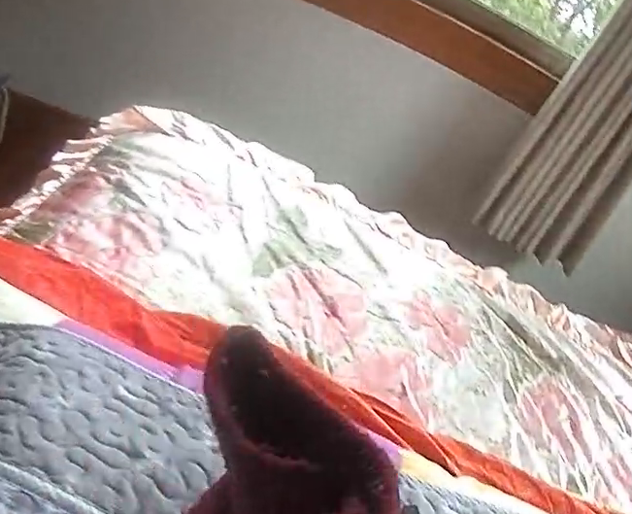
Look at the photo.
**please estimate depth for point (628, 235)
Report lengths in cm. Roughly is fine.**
Point (628, 235) sits about 170cm away.

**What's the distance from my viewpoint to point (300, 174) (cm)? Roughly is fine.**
About 131cm.

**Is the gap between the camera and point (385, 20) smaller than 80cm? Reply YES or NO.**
NO.

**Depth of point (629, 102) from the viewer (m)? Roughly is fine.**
Roughly 1.45m from the viewpoint.

